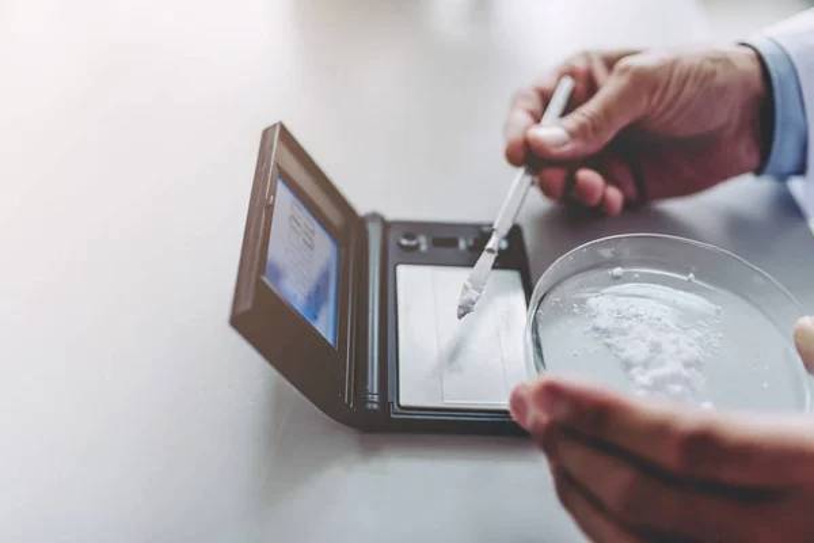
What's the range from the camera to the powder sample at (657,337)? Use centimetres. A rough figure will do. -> Maybe 38 cm.
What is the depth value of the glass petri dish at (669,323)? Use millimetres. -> Maybe 389 mm.
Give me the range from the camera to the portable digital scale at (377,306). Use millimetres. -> Estimated at 415 mm.
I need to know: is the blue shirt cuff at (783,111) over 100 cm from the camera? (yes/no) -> No
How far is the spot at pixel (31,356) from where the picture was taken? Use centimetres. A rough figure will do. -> I'd say 40 cm.
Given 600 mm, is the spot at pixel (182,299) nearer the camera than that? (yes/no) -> Yes
